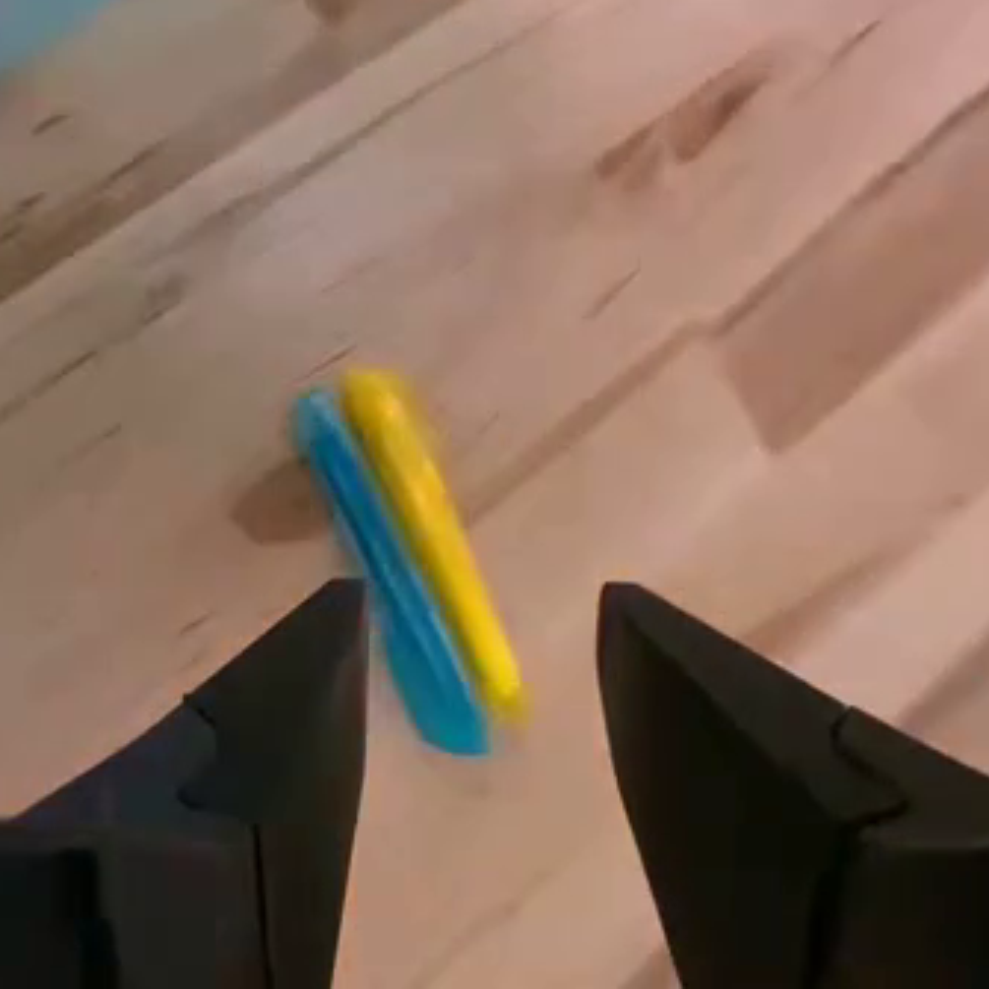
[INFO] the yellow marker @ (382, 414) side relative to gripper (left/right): left
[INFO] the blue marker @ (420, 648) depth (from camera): 20.7 centimeters
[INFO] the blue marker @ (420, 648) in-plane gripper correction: left: 0.9 centimeters; down: 5.2 centimeters
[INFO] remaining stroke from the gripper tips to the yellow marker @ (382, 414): 9.4 centimeters
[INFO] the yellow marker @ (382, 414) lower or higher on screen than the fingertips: higher
